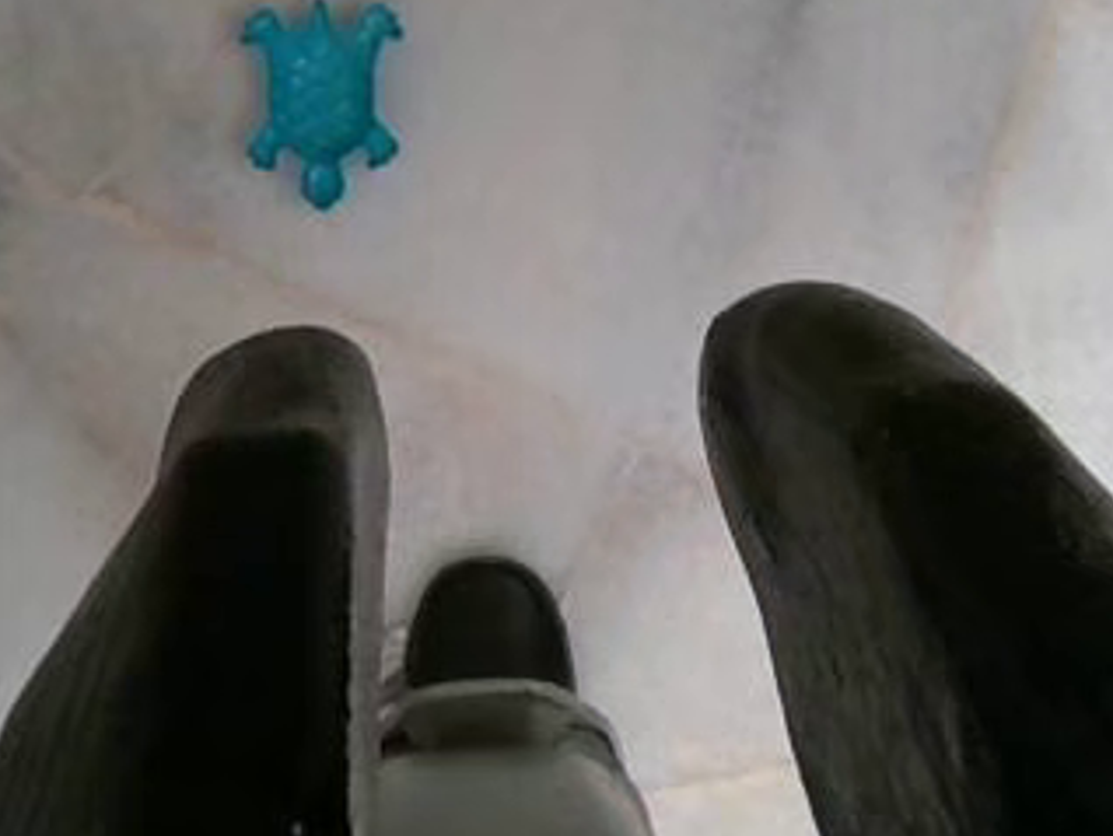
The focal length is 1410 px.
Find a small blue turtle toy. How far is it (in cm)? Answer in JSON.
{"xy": [316, 99], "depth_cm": 61.7}
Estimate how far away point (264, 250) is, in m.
0.630
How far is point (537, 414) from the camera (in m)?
0.620
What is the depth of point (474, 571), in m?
0.617
